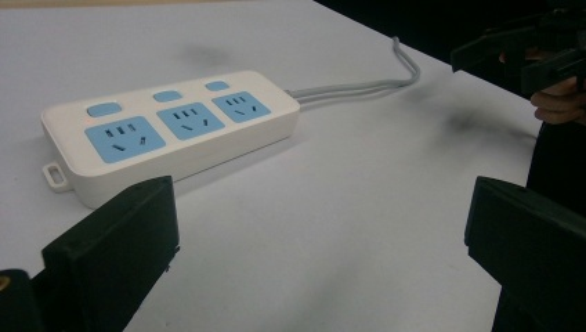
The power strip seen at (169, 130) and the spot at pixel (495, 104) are 0.459 m apart.
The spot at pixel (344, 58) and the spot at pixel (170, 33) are 0.234 m apart.
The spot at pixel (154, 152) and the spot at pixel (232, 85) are 0.102 m apart.
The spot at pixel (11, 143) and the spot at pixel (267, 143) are 0.168 m apart.
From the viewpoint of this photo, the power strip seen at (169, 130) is 0.190 m away.
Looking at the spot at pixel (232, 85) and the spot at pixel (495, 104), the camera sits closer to the spot at pixel (232, 85).
